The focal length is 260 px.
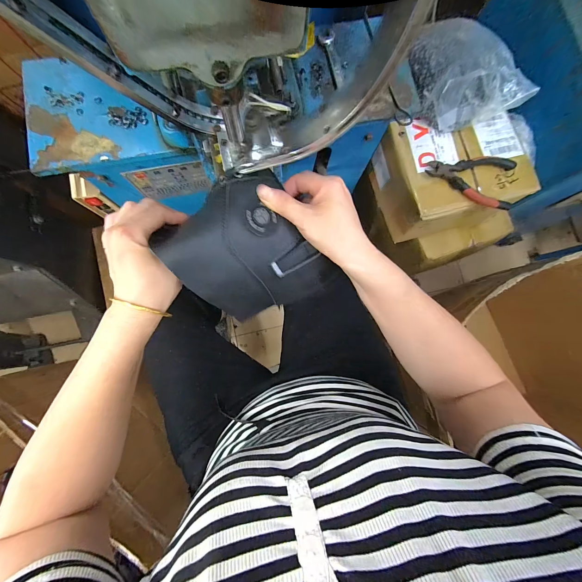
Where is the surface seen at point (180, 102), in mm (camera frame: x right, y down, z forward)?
(-112, -191, 265)

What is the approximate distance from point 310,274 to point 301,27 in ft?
0.73

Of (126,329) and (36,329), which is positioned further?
(36,329)

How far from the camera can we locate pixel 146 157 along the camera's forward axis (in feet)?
1.27

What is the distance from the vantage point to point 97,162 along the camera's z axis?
0.38 metres

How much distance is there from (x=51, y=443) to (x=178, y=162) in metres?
0.38

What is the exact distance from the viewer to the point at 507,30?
55.3 centimetres

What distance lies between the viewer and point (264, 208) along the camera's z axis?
0.27 metres

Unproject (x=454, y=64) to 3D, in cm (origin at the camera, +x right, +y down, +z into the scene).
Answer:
(26.2, -36.2, 42.0)

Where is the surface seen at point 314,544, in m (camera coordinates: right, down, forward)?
(0.014, 0.155, 0.160)

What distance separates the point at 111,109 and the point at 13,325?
101.7 cm

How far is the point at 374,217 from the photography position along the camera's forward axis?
76.0 centimetres

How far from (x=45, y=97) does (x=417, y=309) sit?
58.2cm

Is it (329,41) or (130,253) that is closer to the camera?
(130,253)

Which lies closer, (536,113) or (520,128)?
(520,128)

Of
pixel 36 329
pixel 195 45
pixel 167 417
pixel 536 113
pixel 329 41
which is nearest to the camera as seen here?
pixel 195 45

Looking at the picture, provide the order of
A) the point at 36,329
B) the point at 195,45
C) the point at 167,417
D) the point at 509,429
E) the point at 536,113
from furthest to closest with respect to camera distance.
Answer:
the point at 36,329 > the point at 536,113 > the point at 167,417 > the point at 509,429 > the point at 195,45

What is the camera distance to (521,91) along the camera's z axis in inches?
16.43

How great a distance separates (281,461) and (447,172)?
0.49 meters

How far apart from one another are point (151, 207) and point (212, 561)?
10.98 inches

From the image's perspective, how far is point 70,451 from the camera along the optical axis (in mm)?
230

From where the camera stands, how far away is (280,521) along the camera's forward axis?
0.568ft

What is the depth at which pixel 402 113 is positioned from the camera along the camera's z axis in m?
0.41
